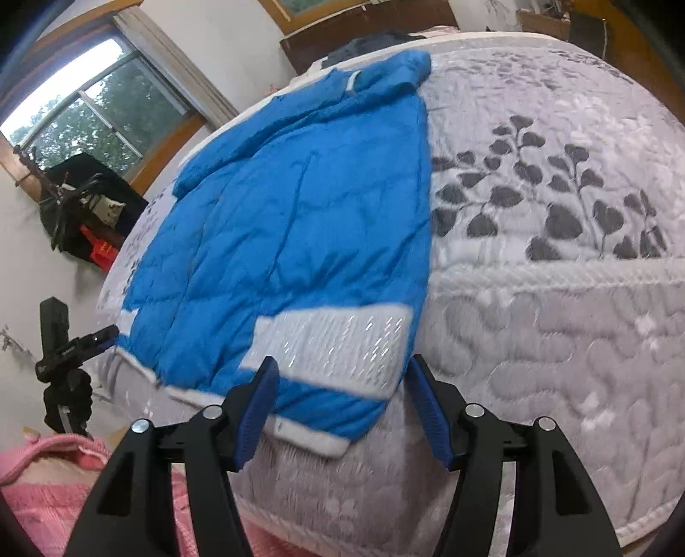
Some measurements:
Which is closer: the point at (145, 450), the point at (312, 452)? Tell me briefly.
the point at (145, 450)
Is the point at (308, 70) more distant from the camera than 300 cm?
no
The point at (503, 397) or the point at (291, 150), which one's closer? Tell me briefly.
The point at (503, 397) is closer to the camera.
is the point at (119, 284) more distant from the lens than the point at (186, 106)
no
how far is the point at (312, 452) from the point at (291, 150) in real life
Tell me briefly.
Around 26.2 cm, point to point.
